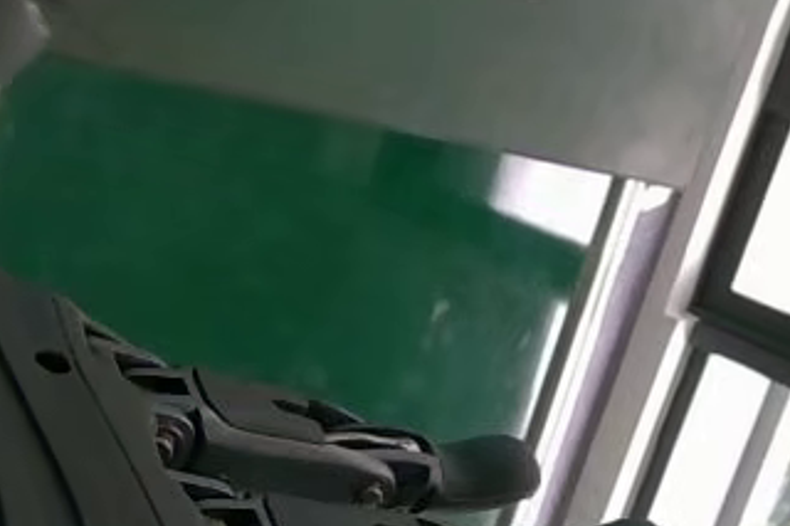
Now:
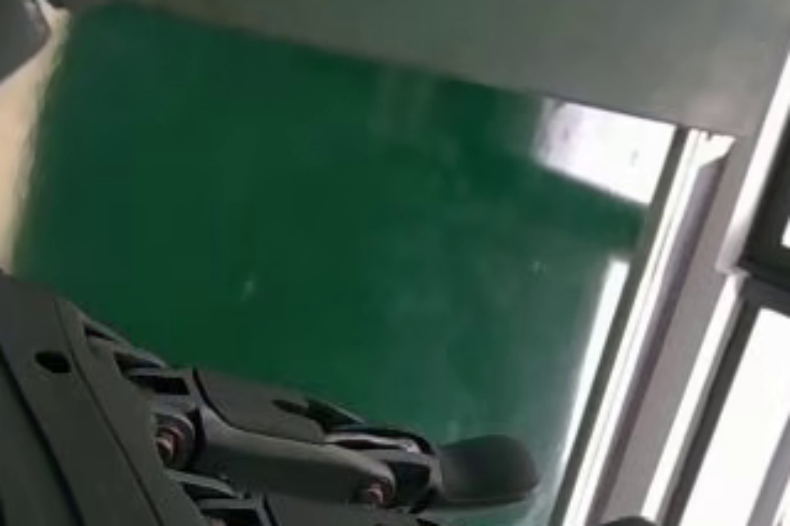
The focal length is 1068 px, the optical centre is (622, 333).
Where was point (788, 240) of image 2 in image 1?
[738, 286]
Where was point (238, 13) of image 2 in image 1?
[142, 60]
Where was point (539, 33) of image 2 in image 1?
[466, 83]
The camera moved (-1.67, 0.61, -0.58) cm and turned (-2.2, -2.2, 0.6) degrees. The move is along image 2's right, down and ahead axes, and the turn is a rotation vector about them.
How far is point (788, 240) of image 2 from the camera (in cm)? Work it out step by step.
Match in image 1: (738, 286)
Lens distortion: small
Corrected for the turn = (738, 286) rotated by (2.2, 2.2, -0.6) degrees = (779, 243)
Parallax in x = 779 − 788 = -9 px, too small to triangulate
Estimated depth ≈ 266.5 cm
